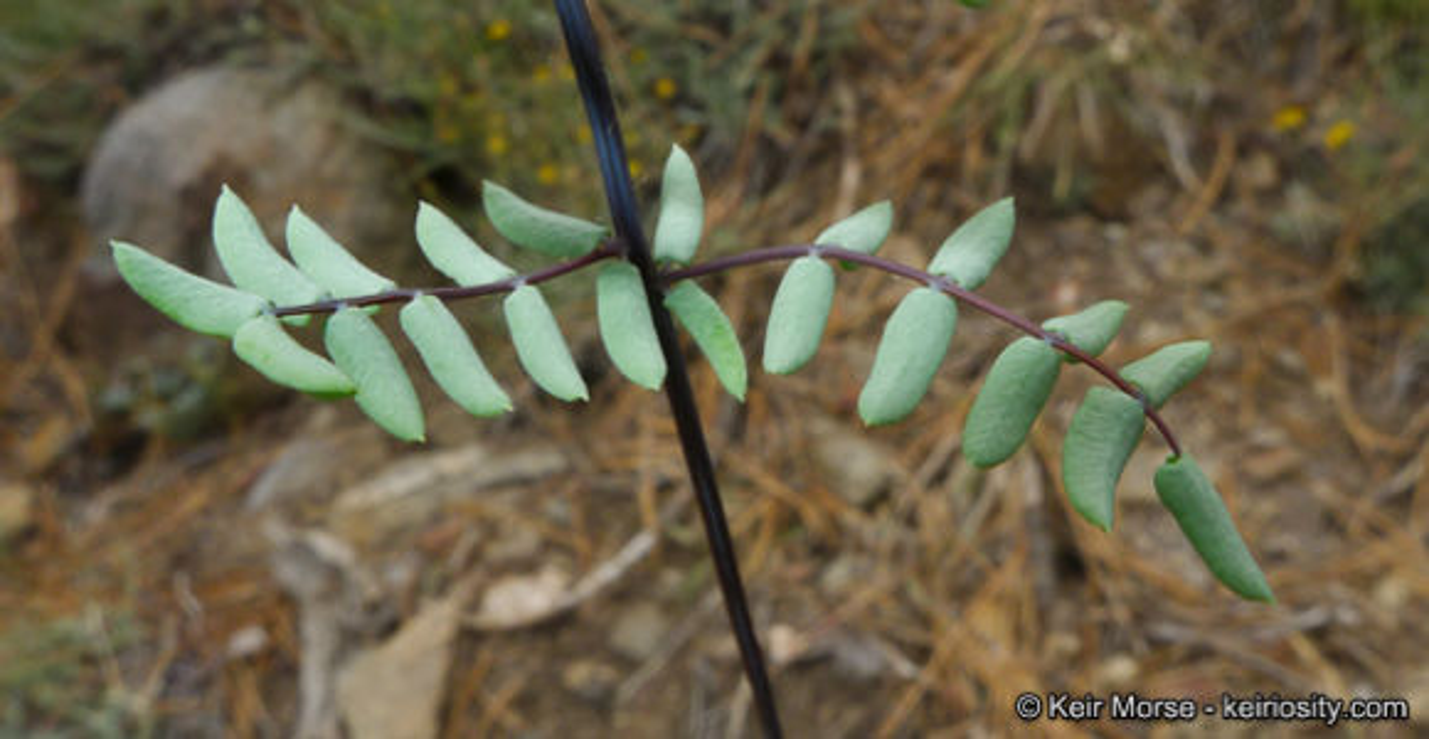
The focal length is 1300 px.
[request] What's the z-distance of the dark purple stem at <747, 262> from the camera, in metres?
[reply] Roughly 0.103 m
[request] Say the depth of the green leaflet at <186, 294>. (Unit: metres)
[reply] Roughly 0.095 m
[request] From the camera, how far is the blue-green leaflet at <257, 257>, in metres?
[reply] Roughly 0.098 m
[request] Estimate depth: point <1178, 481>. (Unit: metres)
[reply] Roughly 0.099 m
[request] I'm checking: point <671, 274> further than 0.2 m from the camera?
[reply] No
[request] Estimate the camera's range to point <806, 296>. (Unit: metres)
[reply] Roughly 0.104 m
